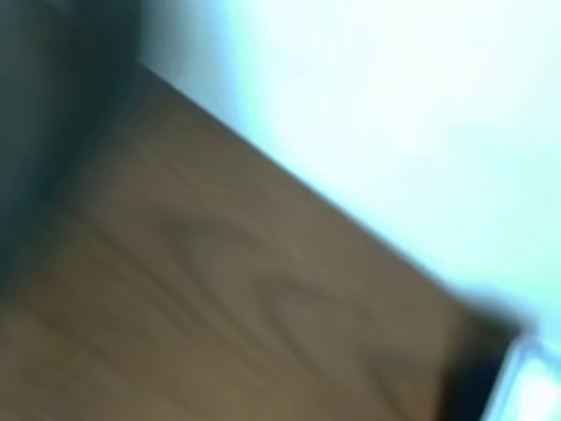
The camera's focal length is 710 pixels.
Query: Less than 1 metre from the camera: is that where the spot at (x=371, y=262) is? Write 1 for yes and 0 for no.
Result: 1
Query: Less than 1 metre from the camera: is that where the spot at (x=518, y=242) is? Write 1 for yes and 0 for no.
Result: 1
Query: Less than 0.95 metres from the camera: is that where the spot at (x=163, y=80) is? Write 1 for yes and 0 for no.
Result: 1
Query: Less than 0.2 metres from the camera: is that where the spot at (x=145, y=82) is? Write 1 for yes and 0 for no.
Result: 0
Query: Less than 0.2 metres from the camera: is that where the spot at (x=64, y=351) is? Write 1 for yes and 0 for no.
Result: 0
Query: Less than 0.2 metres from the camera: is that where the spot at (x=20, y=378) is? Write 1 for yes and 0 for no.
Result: 0
